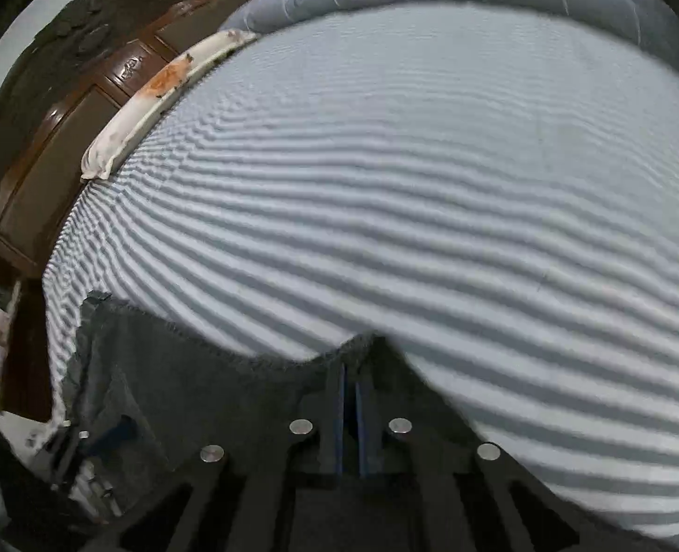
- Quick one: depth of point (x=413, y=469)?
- It's about 5.7 cm away.
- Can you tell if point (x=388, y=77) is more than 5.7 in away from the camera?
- Yes.
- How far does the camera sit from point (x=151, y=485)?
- 11.8 cm or so.
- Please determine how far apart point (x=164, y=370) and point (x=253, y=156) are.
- I'd say 18.5 cm.
